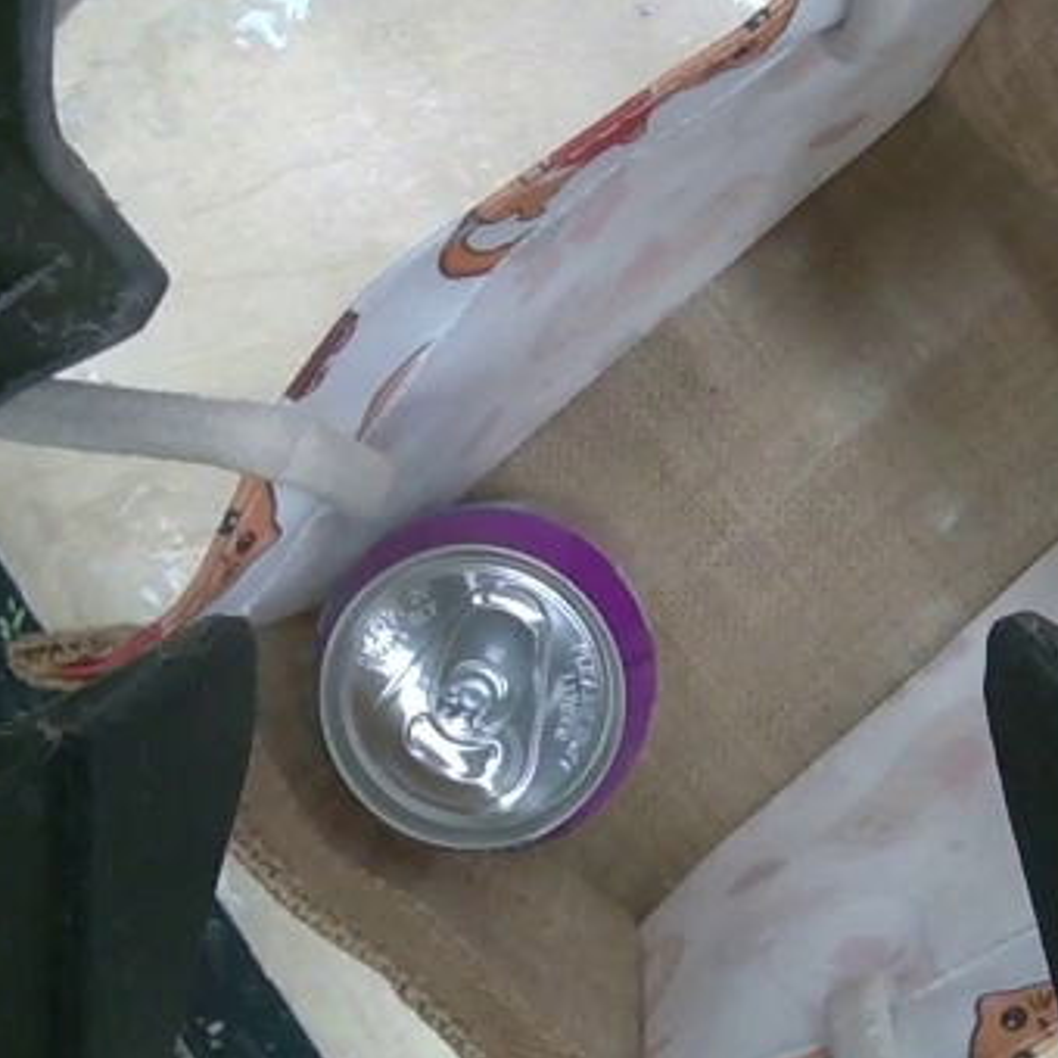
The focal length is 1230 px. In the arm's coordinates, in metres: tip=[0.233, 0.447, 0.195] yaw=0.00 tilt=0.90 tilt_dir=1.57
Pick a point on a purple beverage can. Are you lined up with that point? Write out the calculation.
Purple beverage can: at (480, 720)
Going straight down, the gripper lands at: (625, 600)
Gap right in the picture ≈ -0.025 m
Gap up in the picture ≈ -0.020 m
Picture right, in the arm's axes = (cos(yaw), sin(yaw)) = (cos(0.00), sin(0.00)) = (1.000, 0.000)
Picture up, in the arm's axes = (-sin(yaw), cos(yaw)) = (0.000, 1.000)
Move = gap right * picture right + gap up * picture up = -0.025 * (1.000, 0.000) + (-0.020) * (0.000, 1.000) = (-0.025, -0.020) m
Target = tip + move = (0.233, 0.447) + (-0.025, -0.020) = (0.208, 0.427) m
Distance to move = sqrt((-0.025)^2 + (-0.020)^2) = 0.032 m
Lined up (within 0.02 m)? 0.032 >= 0.02, so no
